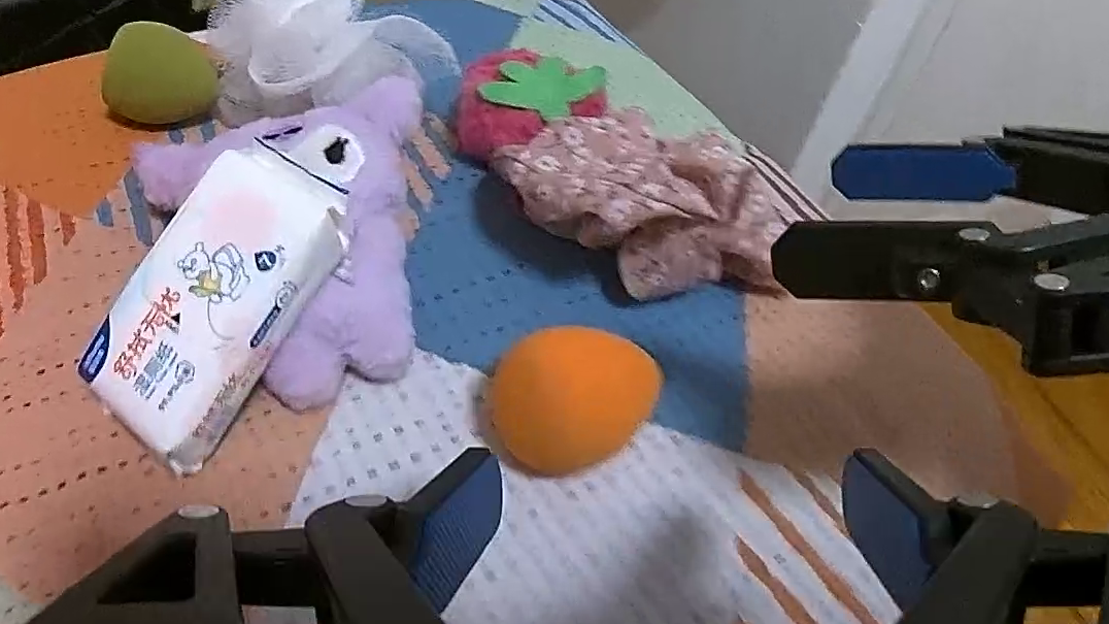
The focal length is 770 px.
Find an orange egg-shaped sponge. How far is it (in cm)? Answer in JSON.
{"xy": [574, 397], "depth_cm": 20.0}
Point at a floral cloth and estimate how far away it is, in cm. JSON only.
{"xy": [657, 204], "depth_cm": 22.8}
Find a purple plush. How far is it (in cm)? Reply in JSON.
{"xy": [368, 204], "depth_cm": 22.2}
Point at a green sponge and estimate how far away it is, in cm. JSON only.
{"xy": [157, 86], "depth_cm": 24.3}
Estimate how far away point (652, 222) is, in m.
0.249
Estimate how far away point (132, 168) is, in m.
0.239
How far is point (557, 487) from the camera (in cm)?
21.3
